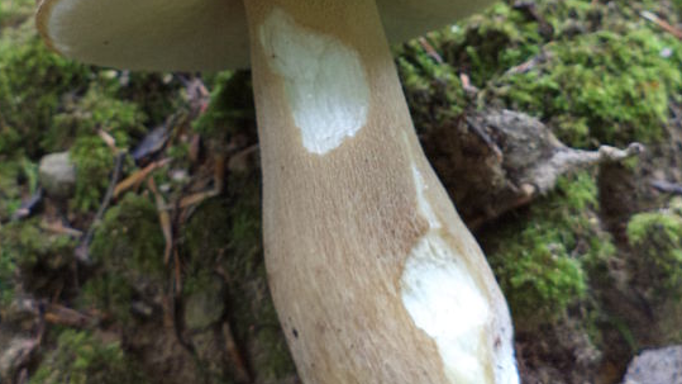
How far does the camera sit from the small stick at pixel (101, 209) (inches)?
10.0
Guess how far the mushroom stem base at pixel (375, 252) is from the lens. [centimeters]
18.9
